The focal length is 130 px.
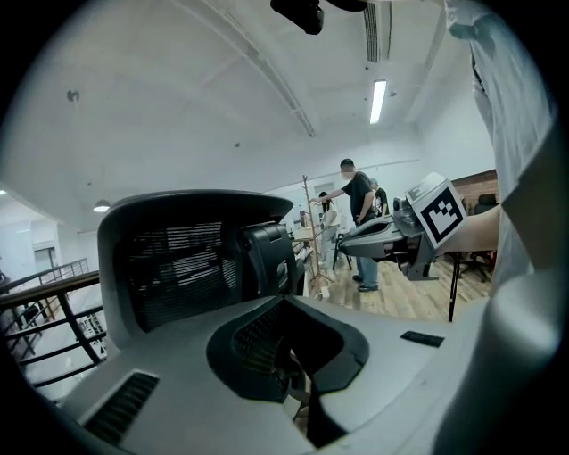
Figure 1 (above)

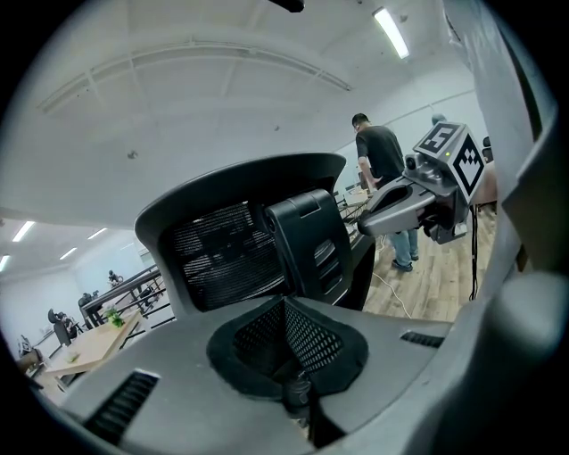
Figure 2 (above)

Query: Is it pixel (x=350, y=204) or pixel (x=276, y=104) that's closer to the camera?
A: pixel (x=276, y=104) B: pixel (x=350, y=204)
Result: B
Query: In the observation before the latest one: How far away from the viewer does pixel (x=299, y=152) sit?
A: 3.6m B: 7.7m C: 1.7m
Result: A
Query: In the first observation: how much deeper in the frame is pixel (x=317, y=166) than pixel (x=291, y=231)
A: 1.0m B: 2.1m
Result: A
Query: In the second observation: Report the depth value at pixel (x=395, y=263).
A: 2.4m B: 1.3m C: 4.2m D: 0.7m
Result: B
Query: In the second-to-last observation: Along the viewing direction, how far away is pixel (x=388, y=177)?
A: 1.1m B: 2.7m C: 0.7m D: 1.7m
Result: B
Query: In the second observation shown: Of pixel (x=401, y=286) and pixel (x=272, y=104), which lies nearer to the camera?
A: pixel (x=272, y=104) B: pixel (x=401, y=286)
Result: B
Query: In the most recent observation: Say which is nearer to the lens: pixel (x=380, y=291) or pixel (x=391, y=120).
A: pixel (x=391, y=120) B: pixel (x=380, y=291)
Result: B
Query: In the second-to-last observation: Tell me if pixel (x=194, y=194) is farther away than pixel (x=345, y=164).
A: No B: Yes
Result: A
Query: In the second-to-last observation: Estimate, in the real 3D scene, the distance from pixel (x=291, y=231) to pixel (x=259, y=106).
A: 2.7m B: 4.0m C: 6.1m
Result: A
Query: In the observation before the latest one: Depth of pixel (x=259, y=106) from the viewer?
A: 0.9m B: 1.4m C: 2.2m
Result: C
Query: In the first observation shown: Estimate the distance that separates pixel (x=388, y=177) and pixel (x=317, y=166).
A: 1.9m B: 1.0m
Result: A
